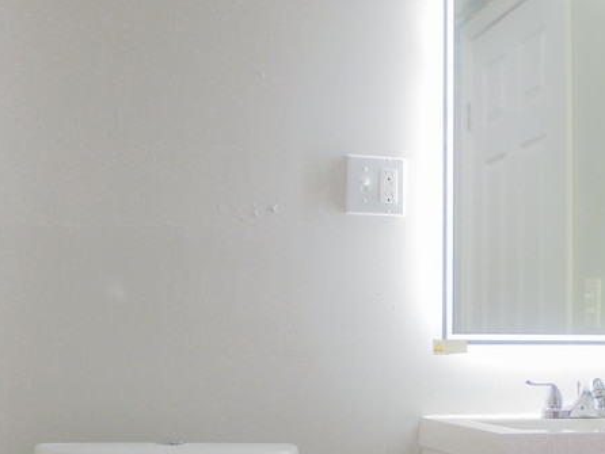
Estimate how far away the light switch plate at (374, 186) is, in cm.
204.3
